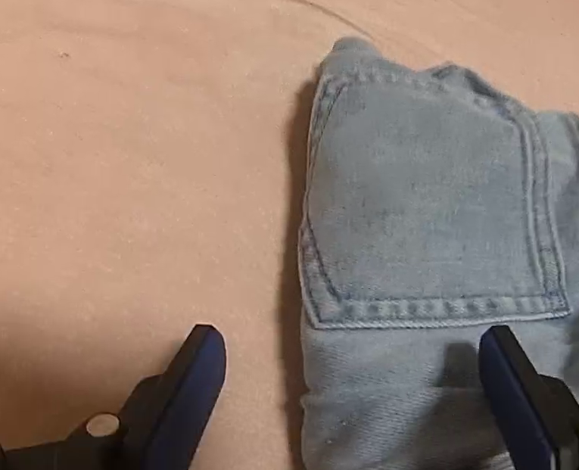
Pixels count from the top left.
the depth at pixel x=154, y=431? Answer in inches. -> Roughly 3.0 in.
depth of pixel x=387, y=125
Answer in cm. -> It's 15.8 cm away.
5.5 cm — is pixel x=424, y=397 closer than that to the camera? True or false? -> False
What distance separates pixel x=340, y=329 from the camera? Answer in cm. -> 13.2 cm or so.
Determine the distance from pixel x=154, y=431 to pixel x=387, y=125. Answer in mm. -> My estimate is 125 mm.
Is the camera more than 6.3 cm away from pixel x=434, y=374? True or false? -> True
